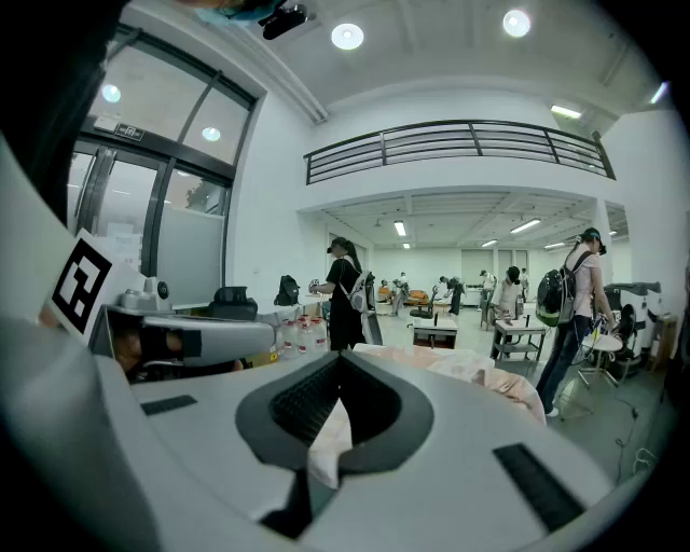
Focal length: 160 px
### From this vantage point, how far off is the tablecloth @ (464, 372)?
0.56 meters, roughly.

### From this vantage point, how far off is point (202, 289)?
1.72 meters, roughly.

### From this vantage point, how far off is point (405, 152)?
2.18 meters, roughly.

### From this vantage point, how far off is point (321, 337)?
2.25 meters, roughly.

